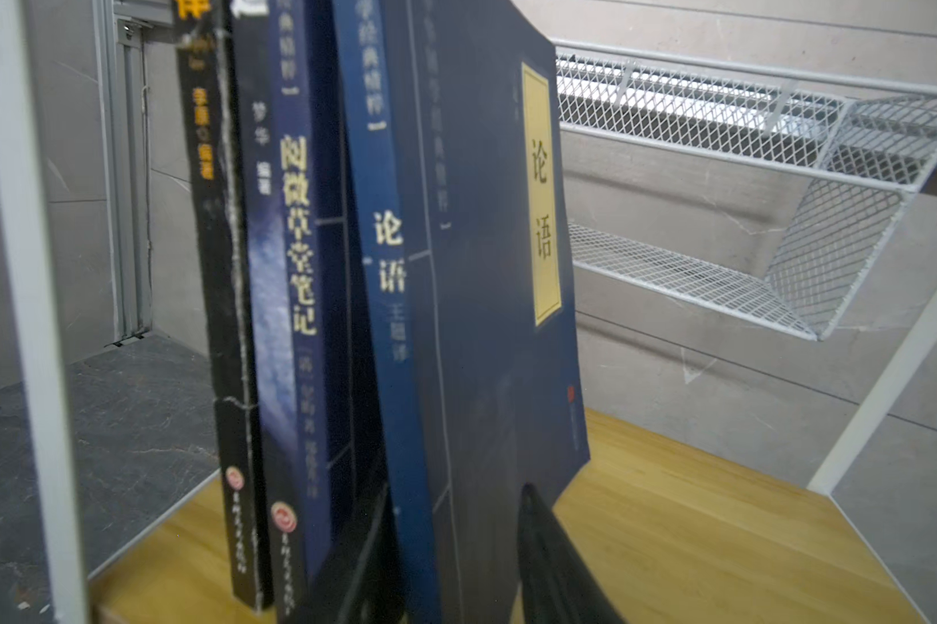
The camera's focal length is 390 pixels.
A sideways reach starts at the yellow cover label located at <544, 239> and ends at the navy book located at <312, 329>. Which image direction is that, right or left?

left

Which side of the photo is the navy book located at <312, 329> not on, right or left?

right

